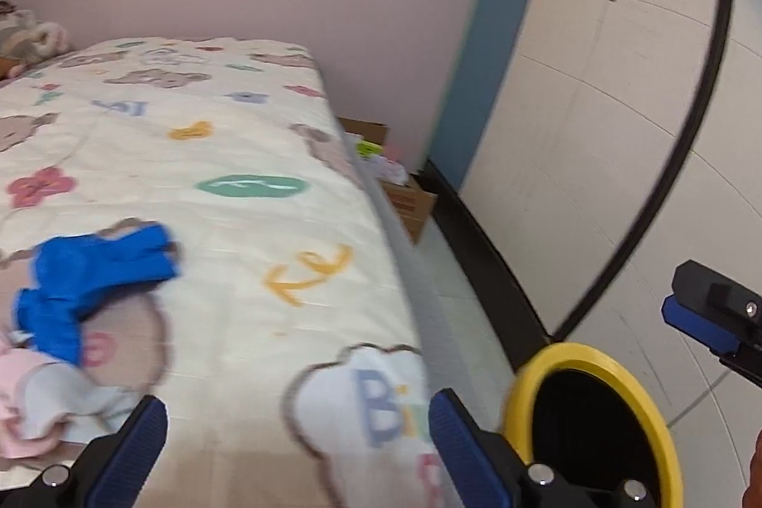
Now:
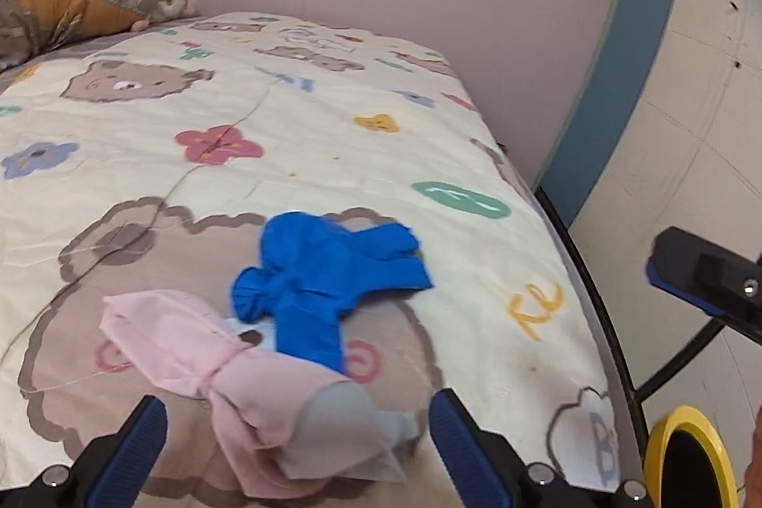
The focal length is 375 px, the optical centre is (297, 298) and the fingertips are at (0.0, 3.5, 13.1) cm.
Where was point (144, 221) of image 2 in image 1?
out of view
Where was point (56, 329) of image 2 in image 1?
out of view
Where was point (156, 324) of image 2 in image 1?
out of view
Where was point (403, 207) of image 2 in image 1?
[178, 207]
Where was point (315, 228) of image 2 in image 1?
[63, 247]
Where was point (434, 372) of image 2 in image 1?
[162, 350]
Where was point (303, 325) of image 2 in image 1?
[49, 327]
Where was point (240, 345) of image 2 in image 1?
[6, 349]
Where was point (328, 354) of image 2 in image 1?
[69, 346]
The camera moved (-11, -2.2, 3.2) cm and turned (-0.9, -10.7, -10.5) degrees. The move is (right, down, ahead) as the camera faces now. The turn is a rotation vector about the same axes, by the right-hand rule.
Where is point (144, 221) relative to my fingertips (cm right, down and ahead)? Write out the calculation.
Same point in image 1: out of view, so can't triangulate
Depth ≈ 23.1 cm
Right of the camera ≈ -10.2 cm
Down from the camera ≈ -5.1 cm
Offset = (right, down, depth) − fingertips = (-10.2, -5.1, 23.1) − (0.0, 3.5, 13.1) = (-10.2, -8.6, 10.0) cm
Between the fingers? no
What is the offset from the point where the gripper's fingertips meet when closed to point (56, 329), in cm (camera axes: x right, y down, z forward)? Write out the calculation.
Same point in image 1: out of view, so can't triangulate
Depth ≈ 16.6 cm
Right of the camera ≈ -12.5 cm
Down from the camera ≈ 1.6 cm
Offset = (right, down, depth) − fingertips = (-12.5, 1.6, 16.6) − (0.0, 3.5, 13.1) = (-12.5, -1.9, 3.5) cm
Between the fingers? no
